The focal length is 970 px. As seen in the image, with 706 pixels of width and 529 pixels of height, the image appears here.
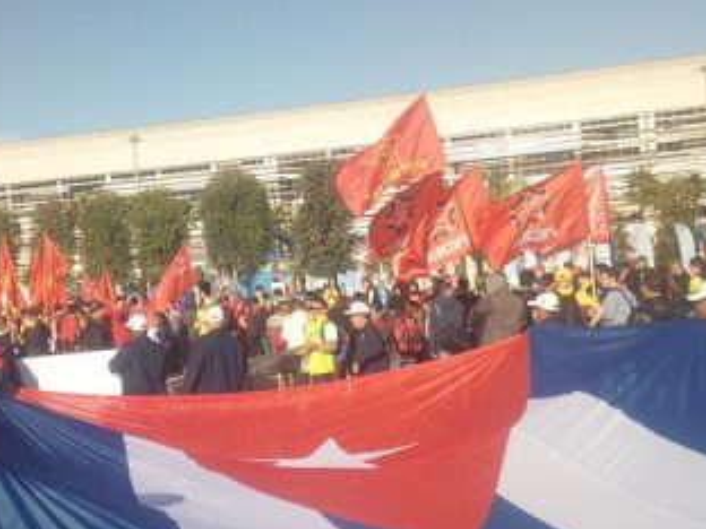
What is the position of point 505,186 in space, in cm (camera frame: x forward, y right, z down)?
(5469, 814, -421)

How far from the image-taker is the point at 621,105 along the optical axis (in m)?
82.4

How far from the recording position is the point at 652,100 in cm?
8176

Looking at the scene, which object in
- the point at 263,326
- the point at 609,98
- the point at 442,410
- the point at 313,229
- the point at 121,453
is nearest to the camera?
the point at 121,453

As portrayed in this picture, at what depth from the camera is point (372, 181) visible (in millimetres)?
12601

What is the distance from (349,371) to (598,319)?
3.77 m

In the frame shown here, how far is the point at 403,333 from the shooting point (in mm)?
13636

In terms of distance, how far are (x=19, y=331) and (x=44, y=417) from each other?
16.8m

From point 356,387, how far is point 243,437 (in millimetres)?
1004

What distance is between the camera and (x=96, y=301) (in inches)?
873

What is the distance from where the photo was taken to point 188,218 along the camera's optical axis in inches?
2410

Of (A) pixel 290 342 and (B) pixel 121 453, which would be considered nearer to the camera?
(B) pixel 121 453

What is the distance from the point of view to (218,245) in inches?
2397

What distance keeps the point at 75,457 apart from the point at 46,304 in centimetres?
2170

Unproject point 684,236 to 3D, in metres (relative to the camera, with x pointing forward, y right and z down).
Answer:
(25.28, 8.03, -0.68)

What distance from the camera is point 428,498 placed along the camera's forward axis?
14.4ft

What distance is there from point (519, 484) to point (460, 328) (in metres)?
8.34

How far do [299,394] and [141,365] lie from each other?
14.5 ft

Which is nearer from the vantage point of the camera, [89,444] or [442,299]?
[89,444]

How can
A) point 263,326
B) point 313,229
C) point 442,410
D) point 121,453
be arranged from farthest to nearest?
point 313,229 → point 263,326 → point 442,410 → point 121,453

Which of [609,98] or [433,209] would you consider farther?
[609,98]

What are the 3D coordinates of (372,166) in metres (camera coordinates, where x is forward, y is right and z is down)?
(12.64, 0.22, -1.25)

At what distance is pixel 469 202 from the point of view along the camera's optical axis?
14.1 meters
